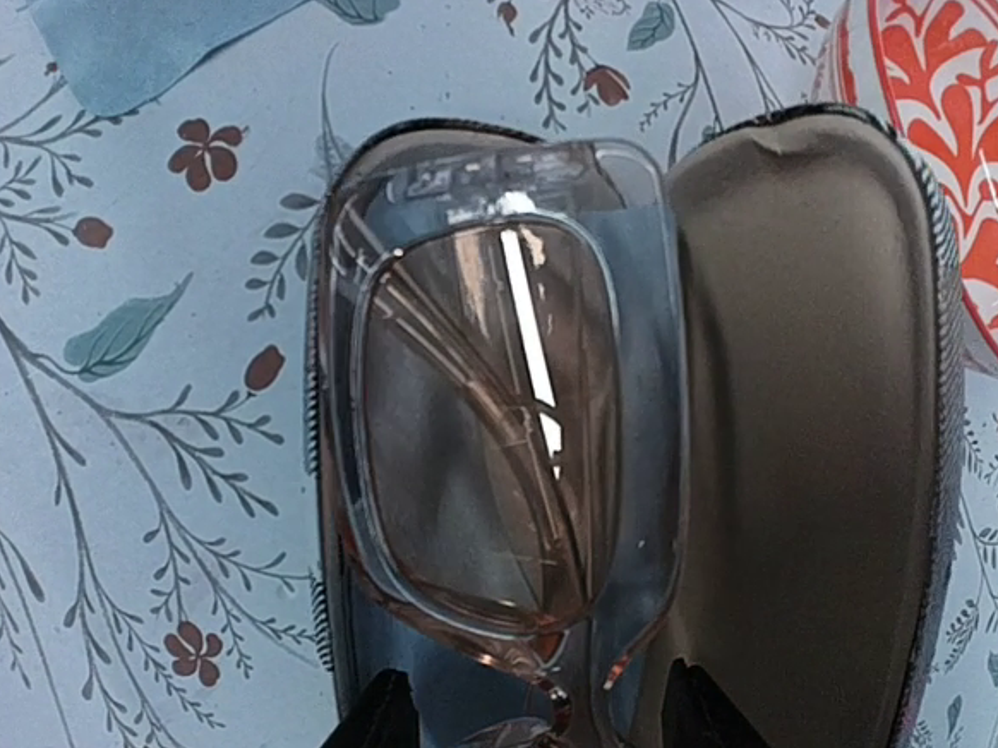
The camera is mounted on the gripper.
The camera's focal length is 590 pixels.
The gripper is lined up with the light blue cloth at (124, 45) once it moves 9.4 cm to the left and 12.0 cm up.
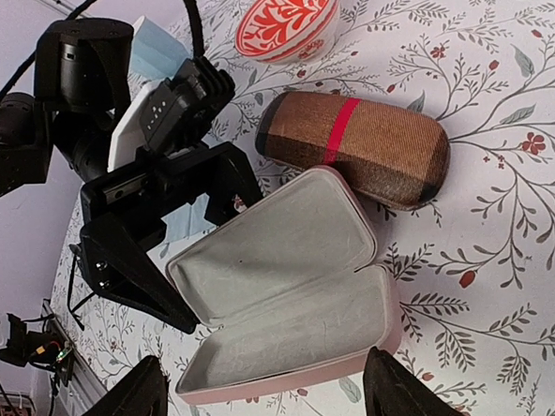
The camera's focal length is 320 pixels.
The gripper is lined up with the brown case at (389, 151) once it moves 7.3 cm to the right and 4.3 cm up.
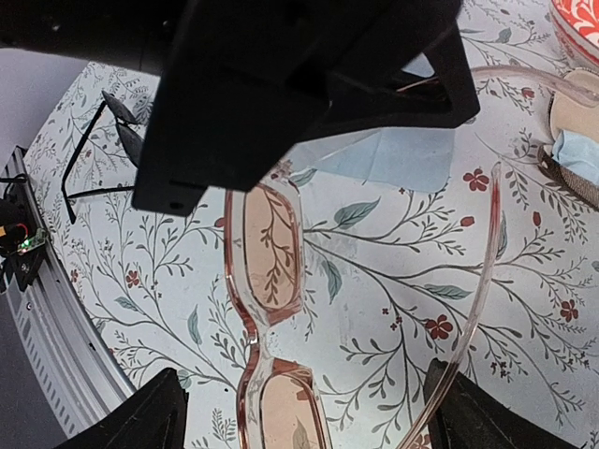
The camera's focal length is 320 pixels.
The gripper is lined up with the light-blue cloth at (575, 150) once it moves 17.5 cm to the right and 6.6 cm up.
